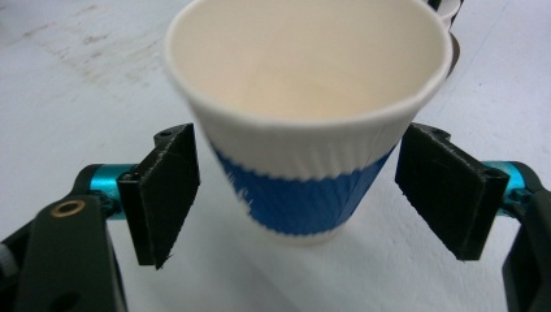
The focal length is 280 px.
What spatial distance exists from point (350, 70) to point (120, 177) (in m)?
0.08

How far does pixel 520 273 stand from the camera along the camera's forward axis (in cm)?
6.2

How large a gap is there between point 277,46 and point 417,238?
0.350ft

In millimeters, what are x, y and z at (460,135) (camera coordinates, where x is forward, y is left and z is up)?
(169, -111, 12)

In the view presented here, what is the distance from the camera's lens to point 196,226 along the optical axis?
0.14m

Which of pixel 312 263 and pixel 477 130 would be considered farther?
pixel 477 130

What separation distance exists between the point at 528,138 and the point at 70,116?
11.62 inches

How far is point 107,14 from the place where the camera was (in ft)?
0.97

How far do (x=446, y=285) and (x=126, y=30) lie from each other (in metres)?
0.32

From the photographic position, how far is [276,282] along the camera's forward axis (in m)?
0.12

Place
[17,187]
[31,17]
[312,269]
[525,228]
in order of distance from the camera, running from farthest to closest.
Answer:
[31,17]
[17,187]
[312,269]
[525,228]

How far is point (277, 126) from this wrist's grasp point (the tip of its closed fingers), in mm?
58

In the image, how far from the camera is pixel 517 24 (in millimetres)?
243

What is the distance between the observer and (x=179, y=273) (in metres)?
0.13

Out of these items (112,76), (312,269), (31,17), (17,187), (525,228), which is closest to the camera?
(525,228)

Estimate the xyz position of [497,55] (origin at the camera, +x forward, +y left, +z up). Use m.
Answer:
(0.218, -0.172, 0.078)

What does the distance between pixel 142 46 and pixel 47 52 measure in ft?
0.28

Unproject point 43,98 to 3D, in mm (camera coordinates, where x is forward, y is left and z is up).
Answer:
(212, 176, 43)

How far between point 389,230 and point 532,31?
0.23 metres

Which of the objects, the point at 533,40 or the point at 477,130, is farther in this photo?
the point at 533,40

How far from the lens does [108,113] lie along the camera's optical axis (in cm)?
19.7

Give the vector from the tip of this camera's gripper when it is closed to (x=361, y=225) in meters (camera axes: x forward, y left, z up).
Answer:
(0.024, -0.033, -0.027)

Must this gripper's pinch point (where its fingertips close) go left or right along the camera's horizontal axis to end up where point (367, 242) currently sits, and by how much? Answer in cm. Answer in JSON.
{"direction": "right", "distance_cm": 3.4}

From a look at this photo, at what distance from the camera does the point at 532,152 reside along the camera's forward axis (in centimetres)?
15.8

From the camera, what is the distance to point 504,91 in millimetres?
191

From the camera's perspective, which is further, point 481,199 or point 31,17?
point 31,17

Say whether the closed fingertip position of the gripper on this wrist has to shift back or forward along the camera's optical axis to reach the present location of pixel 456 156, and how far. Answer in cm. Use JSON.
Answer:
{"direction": "back", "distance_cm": 3.7}
